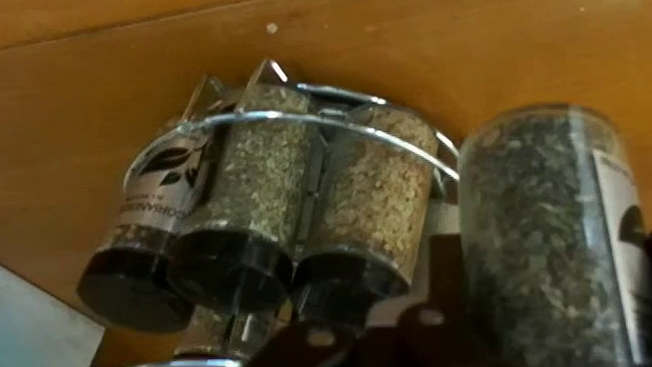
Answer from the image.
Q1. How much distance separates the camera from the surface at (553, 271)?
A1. about 0.138 m

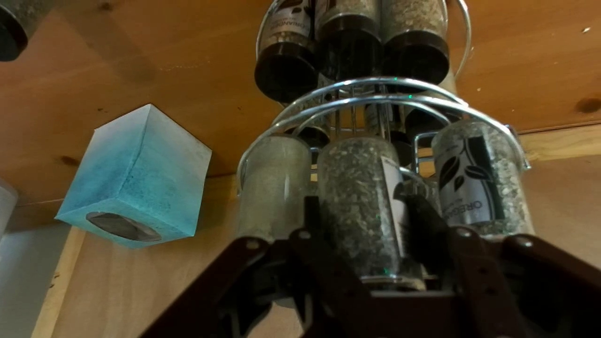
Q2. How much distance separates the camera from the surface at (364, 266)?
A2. about 0.133 m

